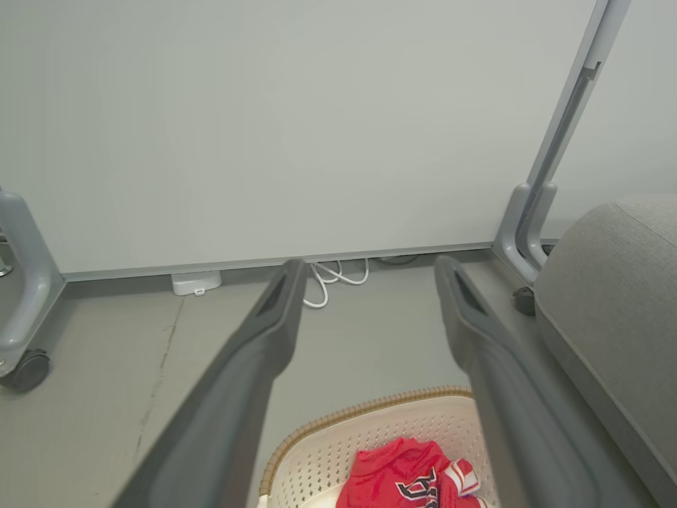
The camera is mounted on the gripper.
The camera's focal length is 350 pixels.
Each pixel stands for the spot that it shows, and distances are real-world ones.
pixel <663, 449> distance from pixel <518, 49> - 642 millimetres
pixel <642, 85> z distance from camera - 626 millimetres
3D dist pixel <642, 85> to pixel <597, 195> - 272 millimetres
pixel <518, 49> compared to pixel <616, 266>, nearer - pixel <616, 266>
